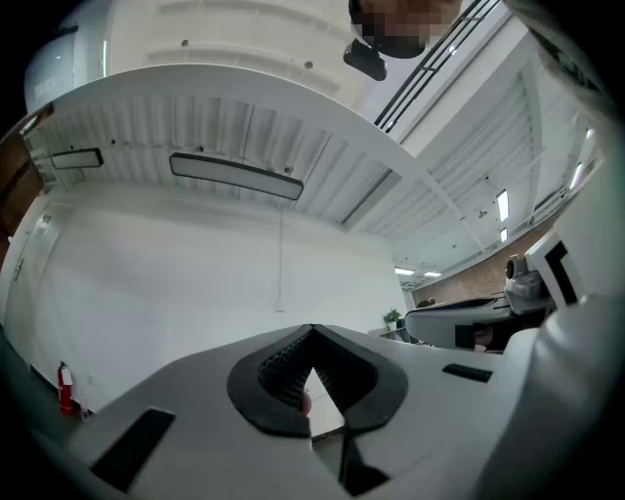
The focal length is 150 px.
Operator: how much further is the spot at pixel [407, 189] than the spot at pixel [221, 281] from the cam
Robot: 0.57m
Operator: If I'm looking through this camera, how far away is the spot at pixel [264, 251]?
Robot: 1.51m
Operator: distance from camera to the spot at pixel [210, 189]?
Robot: 1.53m
